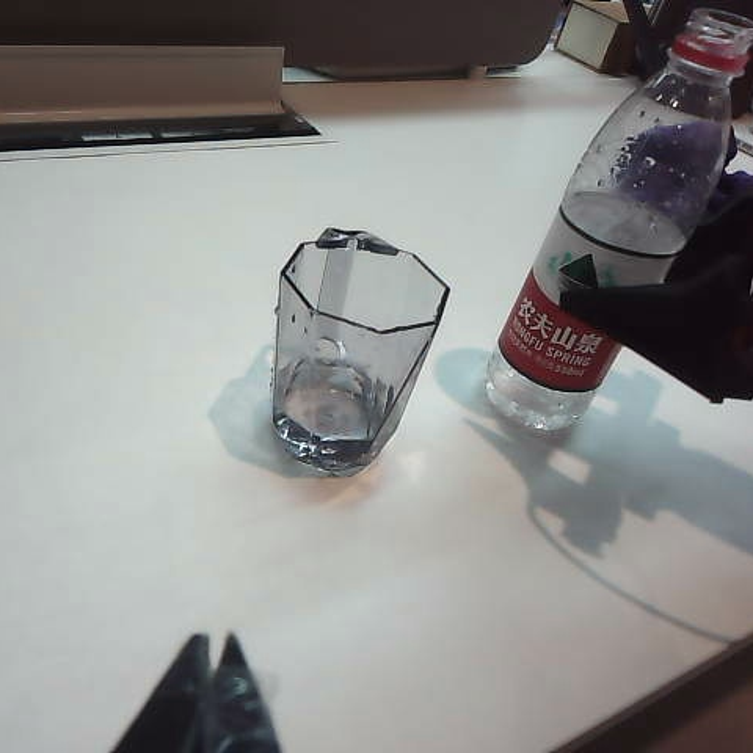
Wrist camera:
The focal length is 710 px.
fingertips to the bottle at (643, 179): 32.1 cm
